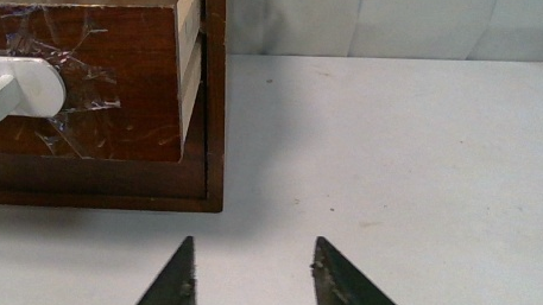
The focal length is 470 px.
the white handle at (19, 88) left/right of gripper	Left.
